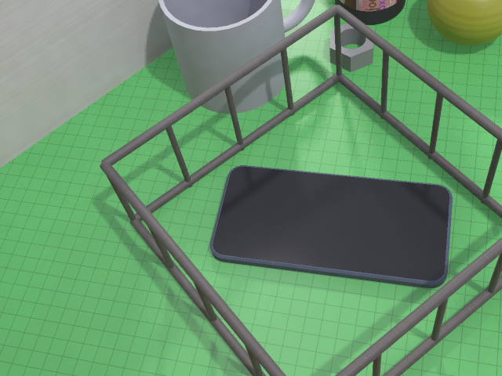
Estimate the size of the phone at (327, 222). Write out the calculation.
True size ≈ 15.0 cm
Edges: (219, 209), (449, 238)
Size in pixels = √((449 - 219)² + (238 - 209)²) = 232 px
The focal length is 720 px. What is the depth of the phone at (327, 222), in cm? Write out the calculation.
Distance from the camera = focal length × true size / size in pixels = 720 × 15.0 / 232 = 46.6 cm
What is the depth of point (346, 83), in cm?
53.2
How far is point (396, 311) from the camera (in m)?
0.44
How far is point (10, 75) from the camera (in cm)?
49.3
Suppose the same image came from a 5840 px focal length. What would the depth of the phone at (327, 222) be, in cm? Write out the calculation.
Distance from the camera = focal length × true size / size in pixels = 5840 × 15.0 / 232 = 377.6 cm
